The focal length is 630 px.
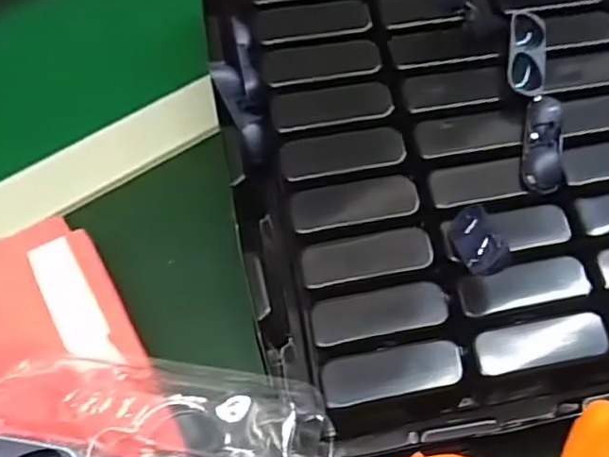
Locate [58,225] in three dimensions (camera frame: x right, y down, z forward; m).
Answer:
(-0.134, 0.003, 0.396)

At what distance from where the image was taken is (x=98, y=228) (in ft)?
1.317

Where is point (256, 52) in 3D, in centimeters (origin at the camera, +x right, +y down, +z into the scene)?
(-2.2, -9.5, 39.1)

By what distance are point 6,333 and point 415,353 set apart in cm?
20.0

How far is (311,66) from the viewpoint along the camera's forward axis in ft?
1.248

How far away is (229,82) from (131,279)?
12.5 centimetres

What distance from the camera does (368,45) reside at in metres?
0.384

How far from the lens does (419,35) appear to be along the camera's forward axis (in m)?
0.379

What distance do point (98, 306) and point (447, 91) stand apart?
0.788 ft

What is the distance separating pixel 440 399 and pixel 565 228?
0.354 feet

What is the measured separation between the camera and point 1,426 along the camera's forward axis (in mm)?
288

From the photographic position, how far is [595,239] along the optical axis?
11.70 inches

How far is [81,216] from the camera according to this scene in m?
0.403

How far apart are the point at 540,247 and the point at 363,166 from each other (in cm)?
10.1

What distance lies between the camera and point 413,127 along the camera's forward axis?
34.9cm

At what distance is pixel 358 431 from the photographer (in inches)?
11.81

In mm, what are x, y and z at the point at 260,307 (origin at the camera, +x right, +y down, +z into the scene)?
(-19, 39, 308)
